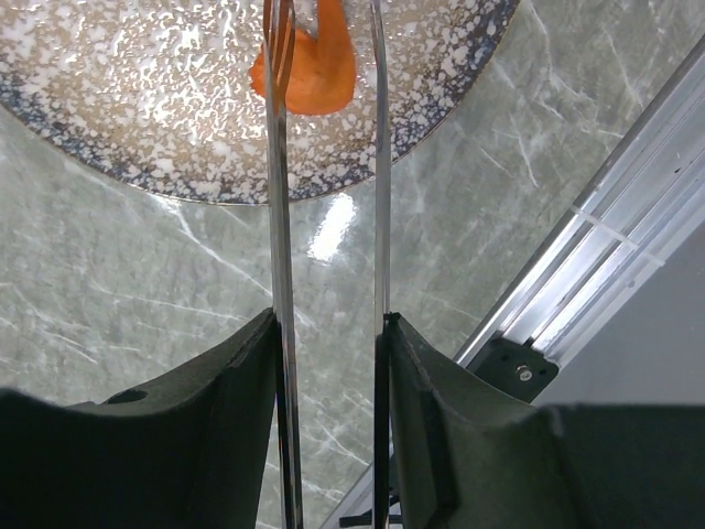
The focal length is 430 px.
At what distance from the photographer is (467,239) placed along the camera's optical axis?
0.292 metres

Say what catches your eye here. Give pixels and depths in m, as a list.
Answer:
- speckled plate (133, 88): 0.217 m

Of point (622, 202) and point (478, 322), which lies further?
point (478, 322)

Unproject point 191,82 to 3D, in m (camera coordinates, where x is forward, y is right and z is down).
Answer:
(0.219, -0.082, -0.095)

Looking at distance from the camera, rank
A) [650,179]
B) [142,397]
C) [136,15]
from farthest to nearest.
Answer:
[650,179] > [136,15] > [142,397]

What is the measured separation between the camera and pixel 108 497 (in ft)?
0.164

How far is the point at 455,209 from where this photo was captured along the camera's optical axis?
0.280 metres

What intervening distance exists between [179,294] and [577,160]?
27.5 cm

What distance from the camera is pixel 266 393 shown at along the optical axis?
12.0cm

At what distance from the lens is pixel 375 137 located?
0.774 ft

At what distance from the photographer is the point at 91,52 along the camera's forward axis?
20.8cm

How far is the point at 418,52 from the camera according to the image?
22.0 centimetres

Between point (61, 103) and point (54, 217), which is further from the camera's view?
point (54, 217)

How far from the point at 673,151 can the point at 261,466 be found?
30.5cm

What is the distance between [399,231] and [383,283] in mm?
37

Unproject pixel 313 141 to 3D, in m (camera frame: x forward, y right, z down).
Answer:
(0.238, -0.021, -0.069)

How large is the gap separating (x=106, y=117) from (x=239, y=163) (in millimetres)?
70

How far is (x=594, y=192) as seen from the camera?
0.281 meters
